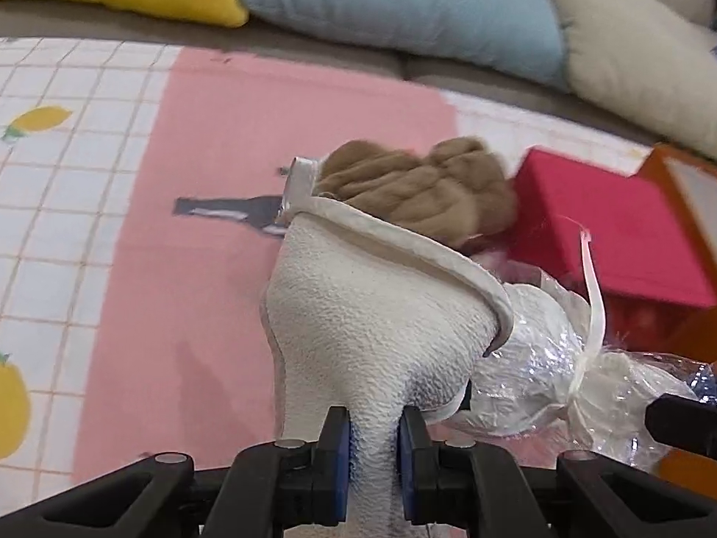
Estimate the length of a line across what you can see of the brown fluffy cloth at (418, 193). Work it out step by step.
True span ≈ 10.9 cm
Edges: (331, 195), (512, 192)
Apparent span = sqrt((512 - 331)^2 + (195 - 192)^2) = 181 px
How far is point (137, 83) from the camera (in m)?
0.448
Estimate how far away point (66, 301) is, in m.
0.303
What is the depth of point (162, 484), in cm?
8.2
